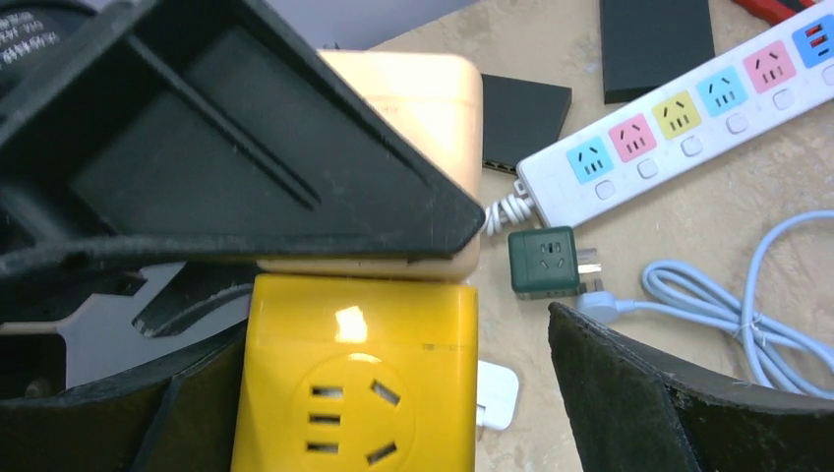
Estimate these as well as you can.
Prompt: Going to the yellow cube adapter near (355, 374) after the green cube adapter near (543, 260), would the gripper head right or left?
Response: left

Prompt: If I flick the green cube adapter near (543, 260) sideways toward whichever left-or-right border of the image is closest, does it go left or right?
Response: right

